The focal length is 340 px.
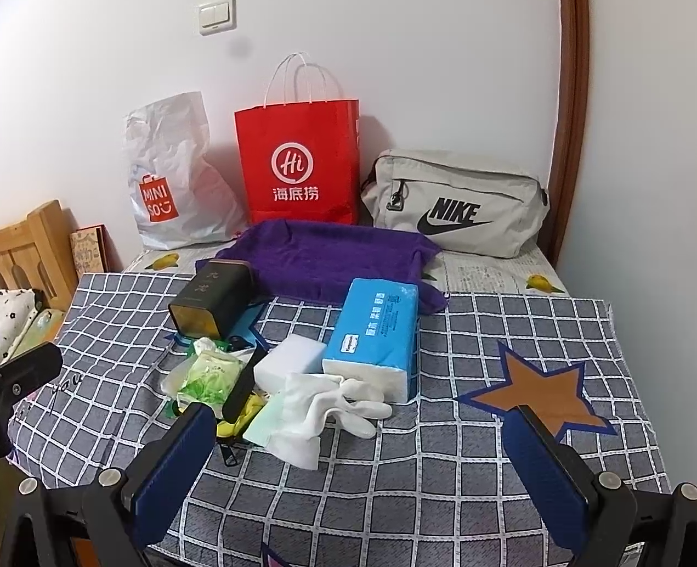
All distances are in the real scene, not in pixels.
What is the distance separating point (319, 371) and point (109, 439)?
273 millimetres

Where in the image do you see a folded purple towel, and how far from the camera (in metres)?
(331, 257), 0.618 metres

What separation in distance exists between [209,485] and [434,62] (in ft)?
2.70

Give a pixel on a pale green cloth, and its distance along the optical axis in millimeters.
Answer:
(267, 420), 292 millimeters

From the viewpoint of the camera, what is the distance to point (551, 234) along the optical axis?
75.1 cm

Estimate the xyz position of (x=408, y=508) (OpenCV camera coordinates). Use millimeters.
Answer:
(49, 187, 233)

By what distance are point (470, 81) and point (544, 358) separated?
598 millimetres

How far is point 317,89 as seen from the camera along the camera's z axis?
2.155 feet

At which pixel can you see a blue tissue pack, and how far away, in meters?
(373, 335), 0.355 meters

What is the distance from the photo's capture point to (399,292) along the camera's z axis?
42.0 centimetres

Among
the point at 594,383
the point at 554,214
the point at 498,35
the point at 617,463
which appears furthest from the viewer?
the point at 554,214

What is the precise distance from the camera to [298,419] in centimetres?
28.5

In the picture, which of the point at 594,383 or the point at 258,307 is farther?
the point at 258,307

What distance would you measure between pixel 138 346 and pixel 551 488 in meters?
0.52

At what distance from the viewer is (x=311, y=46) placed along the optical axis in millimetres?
605

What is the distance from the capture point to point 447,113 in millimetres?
666

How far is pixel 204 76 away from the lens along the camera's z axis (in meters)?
0.64

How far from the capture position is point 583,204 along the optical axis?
2.061 feet

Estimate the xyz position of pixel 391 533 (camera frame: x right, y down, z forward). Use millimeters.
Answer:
(34, 203, 219)

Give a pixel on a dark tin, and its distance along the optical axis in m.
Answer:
(210, 298), 0.419 m

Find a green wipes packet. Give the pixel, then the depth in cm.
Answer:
(207, 381), 31.5 cm

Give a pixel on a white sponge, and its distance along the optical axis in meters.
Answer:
(288, 361), 0.358 meters

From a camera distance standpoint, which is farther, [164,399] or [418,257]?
[418,257]
